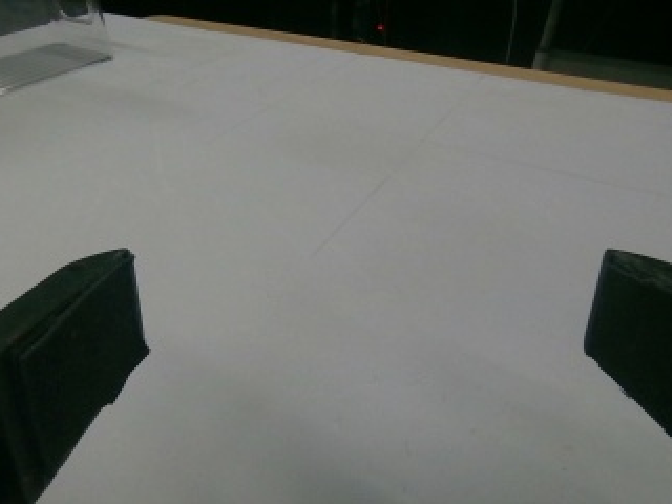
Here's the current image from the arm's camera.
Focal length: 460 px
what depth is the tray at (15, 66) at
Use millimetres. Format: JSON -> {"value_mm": 366}
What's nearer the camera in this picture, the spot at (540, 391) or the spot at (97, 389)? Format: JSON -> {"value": "spot at (97, 389)"}
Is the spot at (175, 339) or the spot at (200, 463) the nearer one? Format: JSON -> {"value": "spot at (200, 463)"}
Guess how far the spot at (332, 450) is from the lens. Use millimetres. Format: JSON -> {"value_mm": 137}
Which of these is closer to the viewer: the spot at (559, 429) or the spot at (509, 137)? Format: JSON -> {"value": "spot at (559, 429)"}
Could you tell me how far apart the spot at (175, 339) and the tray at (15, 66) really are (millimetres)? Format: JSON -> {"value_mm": 338}
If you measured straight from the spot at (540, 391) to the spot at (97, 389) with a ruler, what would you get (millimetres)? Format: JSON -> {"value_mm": 136}
